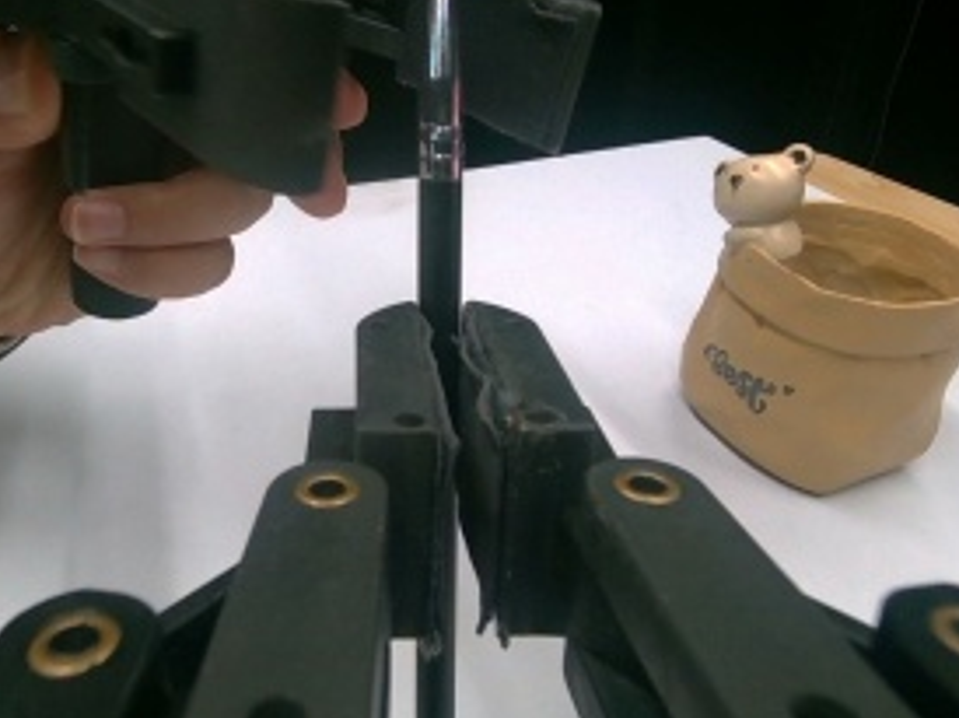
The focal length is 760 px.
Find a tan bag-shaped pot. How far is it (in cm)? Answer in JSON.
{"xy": [838, 373], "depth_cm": 23.4}
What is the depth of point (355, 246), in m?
0.432
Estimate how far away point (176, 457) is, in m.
0.283
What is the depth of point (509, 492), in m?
0.073
